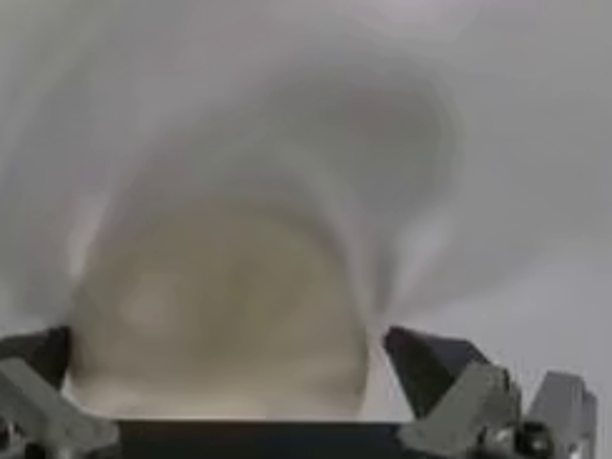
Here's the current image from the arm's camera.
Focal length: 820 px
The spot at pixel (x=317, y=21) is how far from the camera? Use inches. About 9 inches.
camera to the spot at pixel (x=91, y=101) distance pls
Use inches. Around 9 inches.
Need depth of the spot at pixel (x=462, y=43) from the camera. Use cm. Roughly 25 centimeters from the viewpoint.
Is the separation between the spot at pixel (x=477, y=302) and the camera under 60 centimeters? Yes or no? Yes.
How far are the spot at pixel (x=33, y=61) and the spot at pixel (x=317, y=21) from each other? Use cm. I get 9 centimeters.
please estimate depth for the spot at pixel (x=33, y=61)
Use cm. The depth is 24 centimeters.
